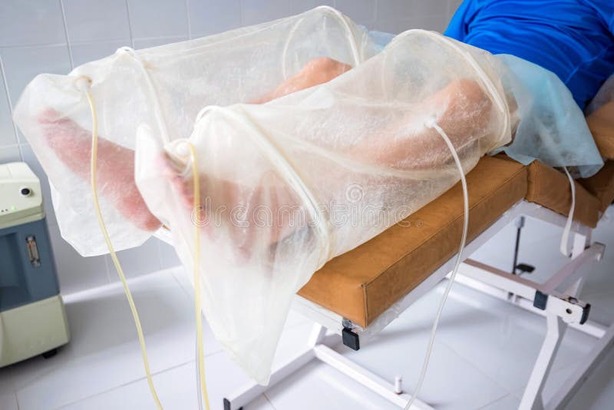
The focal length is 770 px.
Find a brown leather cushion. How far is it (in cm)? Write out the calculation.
Pixel: (415, 246)
Endpoints: (325, 307), (524, 169)
Size in pixels = √((524 − 325)² + (307 − 169)²) = 242 px
True size ≈ 42.0 cm
Distance from the camera = focal length × true size ÷ size in pixels = 770 × 42.0 ÷ 242 = 133.6 cm
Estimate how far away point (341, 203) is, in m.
1.276
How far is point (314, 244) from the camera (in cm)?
123.7
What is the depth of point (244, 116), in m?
1.177
